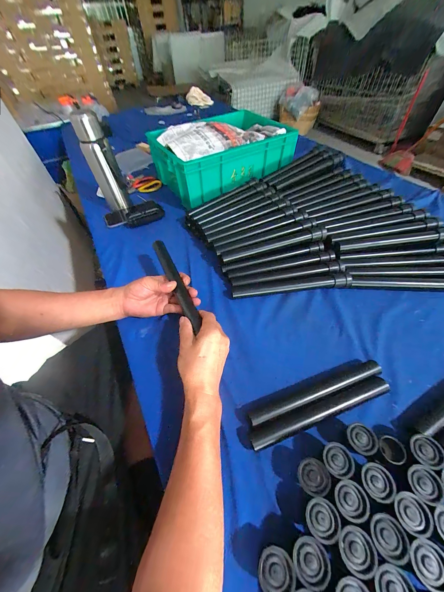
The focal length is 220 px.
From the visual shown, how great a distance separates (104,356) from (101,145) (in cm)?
50.1

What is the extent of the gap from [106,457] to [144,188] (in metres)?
0.748

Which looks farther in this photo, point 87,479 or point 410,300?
point 410,300

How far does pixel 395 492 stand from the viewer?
0.247 m

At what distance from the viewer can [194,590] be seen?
0.187m

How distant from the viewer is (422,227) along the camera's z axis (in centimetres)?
49.1

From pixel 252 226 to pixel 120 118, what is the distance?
125.9 cm

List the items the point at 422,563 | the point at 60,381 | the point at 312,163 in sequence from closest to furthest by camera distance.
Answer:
the point at 422,563 → the point at 60,381 → the point at 312,163

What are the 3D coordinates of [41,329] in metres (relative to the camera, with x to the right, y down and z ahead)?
(-0.311, 0.058, 0.375)

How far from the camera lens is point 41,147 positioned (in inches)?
45.87

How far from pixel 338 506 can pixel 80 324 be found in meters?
0.459

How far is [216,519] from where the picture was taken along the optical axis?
0.733ft

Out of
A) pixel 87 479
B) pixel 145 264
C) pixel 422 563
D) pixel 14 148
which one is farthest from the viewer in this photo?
pixel 14 148

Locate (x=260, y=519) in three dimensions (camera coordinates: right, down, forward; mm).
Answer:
(46, 268, 261)

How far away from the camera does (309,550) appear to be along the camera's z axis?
0.735 ft

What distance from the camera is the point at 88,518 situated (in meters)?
0.327

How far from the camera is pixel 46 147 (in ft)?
3.818

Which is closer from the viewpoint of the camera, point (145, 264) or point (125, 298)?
point (125, 298)

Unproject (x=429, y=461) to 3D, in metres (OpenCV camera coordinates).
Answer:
(0.248, 0.198, 0.261)

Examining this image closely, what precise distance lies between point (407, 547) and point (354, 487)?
0.058m

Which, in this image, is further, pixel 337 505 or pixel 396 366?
pixel 396 366

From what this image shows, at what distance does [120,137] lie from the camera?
48.34 inches

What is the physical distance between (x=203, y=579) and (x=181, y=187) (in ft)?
2.335
